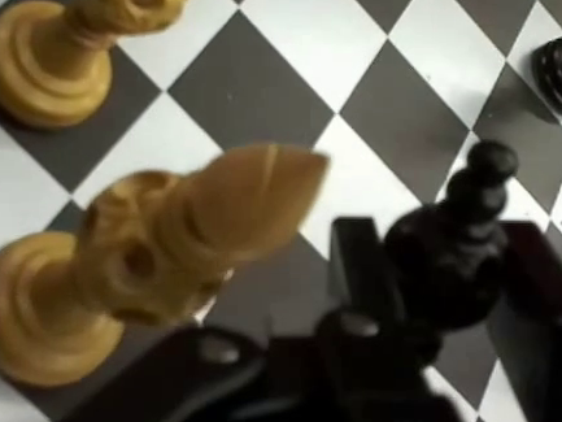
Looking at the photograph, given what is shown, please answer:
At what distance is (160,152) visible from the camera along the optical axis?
0.216 meters

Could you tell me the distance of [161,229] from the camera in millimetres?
139

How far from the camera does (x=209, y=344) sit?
0.119m

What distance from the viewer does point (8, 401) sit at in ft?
0.579

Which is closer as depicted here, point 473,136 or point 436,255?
point 436,255

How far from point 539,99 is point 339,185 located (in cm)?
10.5

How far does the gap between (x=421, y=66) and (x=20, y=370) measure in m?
0.161

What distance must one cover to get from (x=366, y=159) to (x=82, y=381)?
106 millimetres

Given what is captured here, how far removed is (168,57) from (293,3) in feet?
0.165

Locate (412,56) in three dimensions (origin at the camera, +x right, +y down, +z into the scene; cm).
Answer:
(3.9, -4.7, 28.5)

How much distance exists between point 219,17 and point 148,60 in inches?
1.12

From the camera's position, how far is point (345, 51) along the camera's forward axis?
267 mm

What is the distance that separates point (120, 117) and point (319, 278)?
0.205 ft

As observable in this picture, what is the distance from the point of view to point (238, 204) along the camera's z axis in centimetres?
12.9

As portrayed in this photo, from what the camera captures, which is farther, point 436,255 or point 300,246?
point 300,246

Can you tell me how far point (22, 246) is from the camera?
0.583ft

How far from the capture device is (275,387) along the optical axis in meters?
0.121

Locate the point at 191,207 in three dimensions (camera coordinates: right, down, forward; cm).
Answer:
(-1.3, -0.1, 13.5)

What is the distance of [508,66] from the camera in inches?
12.36

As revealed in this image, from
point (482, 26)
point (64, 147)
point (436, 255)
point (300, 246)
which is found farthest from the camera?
point (482, 26)

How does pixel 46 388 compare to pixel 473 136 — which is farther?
pixel 473 136

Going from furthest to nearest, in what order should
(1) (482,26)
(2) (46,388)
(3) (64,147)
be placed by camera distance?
(1) (482,26)
(3) (64,147)
(2) (46,388)

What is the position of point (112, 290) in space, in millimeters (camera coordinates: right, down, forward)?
(-26, 12, 145)
